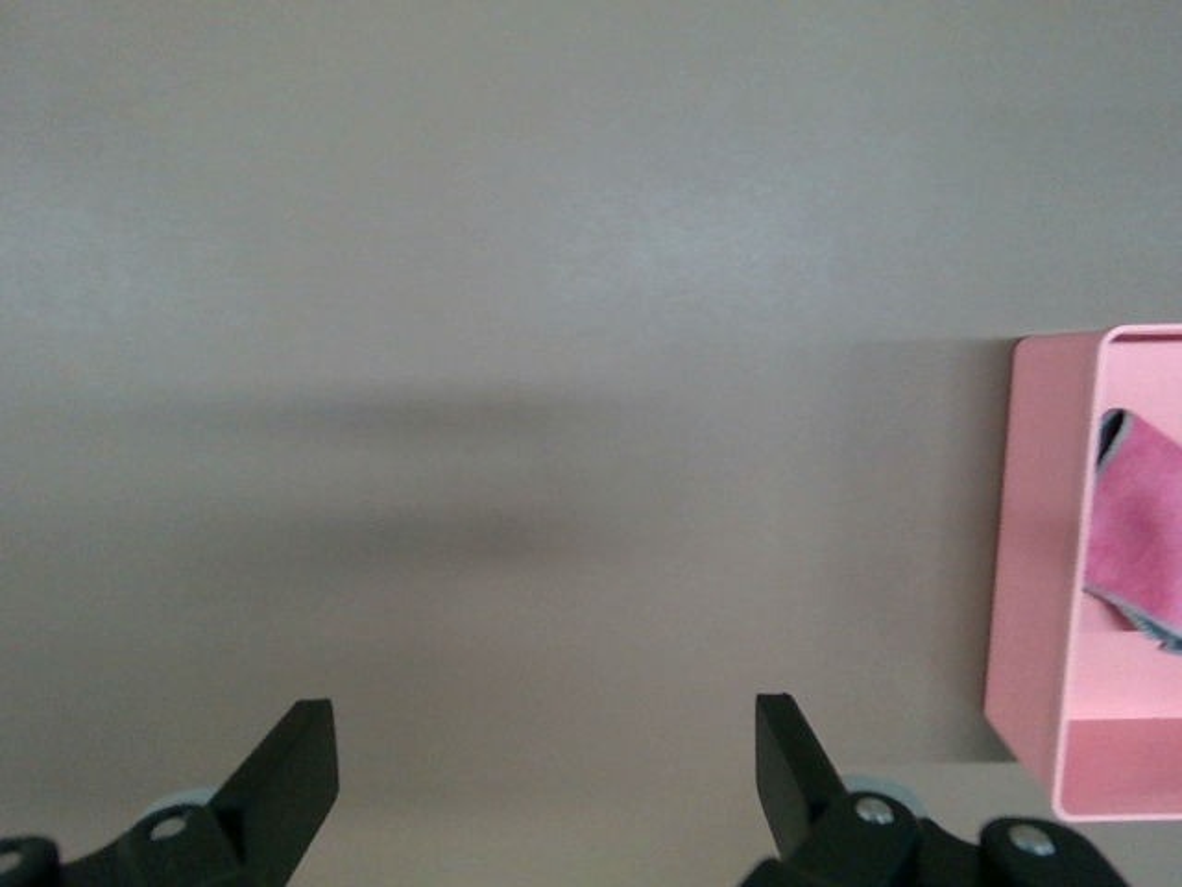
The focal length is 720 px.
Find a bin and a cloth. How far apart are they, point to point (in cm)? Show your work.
Bin: pixel (1044, 553), depth ≈ 47.3 cm
Cloth: pixel (1136, 546), depth ≈ 51.7 cm
Gap in the image plane ≈ 9.6 cm
Depth gap = 51.7 - 47.3 = 4.4 cm
Distance = √(gap in the image plane² + depth gap²) = √(9.6² + 4.4²) = 10.6 cm
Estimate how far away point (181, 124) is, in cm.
47.0
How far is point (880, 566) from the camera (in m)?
0.534
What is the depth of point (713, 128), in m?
0.477
